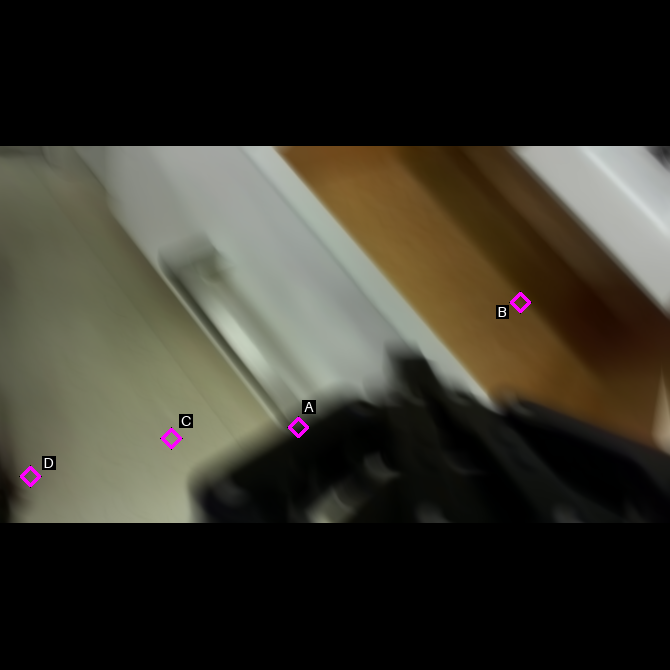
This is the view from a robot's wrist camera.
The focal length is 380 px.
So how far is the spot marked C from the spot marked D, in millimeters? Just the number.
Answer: 268
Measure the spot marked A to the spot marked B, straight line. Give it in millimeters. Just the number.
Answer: 445
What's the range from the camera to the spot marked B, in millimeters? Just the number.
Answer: 478
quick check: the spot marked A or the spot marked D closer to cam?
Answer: spot marked A
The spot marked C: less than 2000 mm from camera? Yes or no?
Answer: yes
